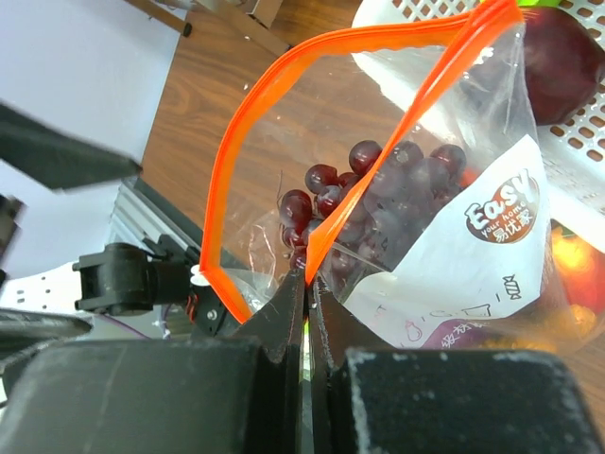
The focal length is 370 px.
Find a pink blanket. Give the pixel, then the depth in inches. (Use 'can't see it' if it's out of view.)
can't see it
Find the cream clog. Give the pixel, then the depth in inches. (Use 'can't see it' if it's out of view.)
can't see it
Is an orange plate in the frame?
No.
